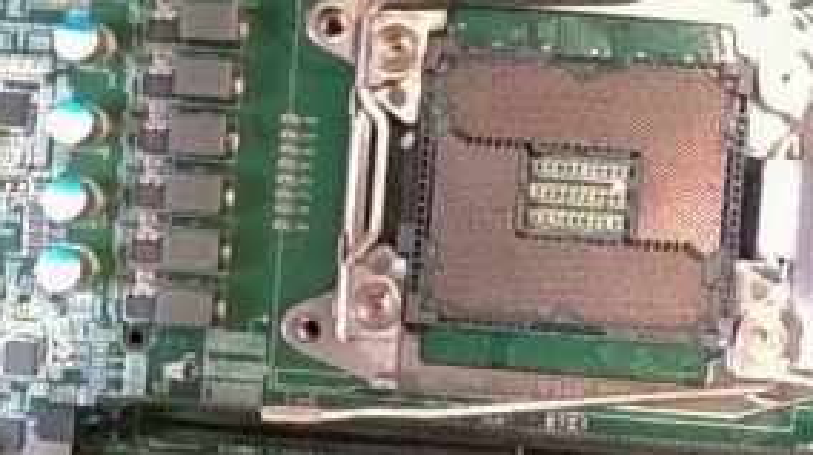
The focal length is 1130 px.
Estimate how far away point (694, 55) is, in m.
0.204
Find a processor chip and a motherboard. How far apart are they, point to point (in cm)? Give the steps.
Processor chip: pixel (576, 178), depth ~ 20.5 cm
Motherboard: pixel (648, 175), depth ~ 20.4 cm
Difference across the image ~ 1.3 cm
Depth difference = 20.5 - 20.4 = 0.1 cm
Total distance = sqrt(difference across the image**2 + depth difference**2) = sqrt(1.3**2 + 0.1**2) = 1.3 cm
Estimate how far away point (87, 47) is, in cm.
20.0
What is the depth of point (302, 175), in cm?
20.8
